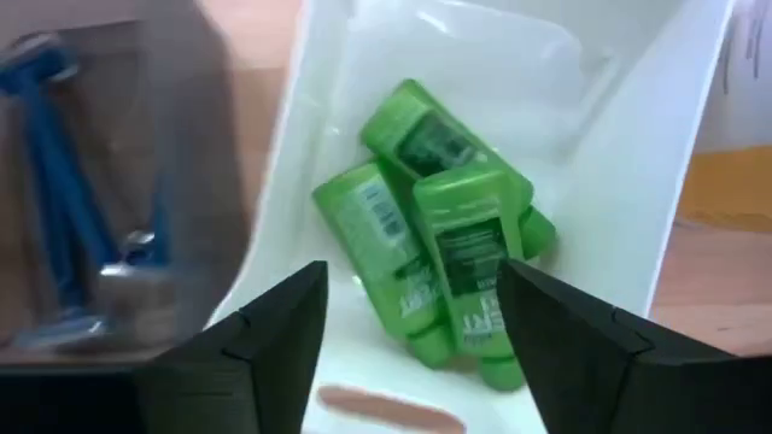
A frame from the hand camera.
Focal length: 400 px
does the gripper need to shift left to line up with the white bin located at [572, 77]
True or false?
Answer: False.
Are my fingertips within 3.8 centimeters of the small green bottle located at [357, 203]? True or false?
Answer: False.
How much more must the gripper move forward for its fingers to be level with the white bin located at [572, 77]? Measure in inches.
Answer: 4.2 inches.
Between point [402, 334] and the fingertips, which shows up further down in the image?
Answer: Point [402, 334].
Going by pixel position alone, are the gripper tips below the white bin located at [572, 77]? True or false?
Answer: True.
